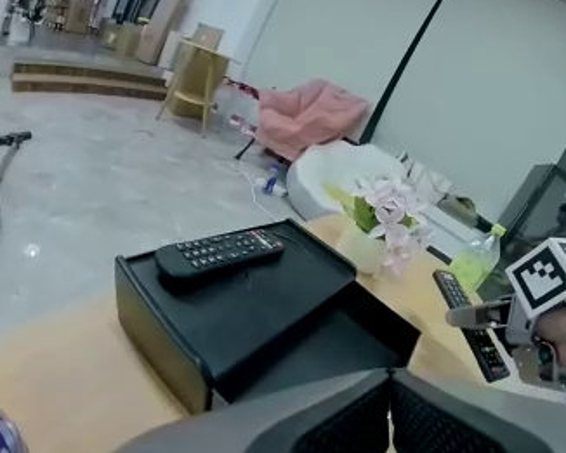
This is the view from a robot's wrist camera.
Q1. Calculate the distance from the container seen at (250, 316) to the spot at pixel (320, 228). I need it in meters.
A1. 0.39 metres

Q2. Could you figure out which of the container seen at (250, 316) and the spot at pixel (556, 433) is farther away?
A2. the container seen at (250, 316)

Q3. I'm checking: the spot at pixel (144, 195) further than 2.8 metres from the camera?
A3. nope

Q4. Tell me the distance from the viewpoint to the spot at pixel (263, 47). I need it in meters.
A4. 2.74 metres

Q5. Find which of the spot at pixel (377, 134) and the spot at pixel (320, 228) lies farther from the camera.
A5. the spot at pixel (377, 134)

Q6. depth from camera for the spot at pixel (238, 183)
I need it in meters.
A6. 1.84 metres

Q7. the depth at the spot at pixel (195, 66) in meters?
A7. 2.30 metres

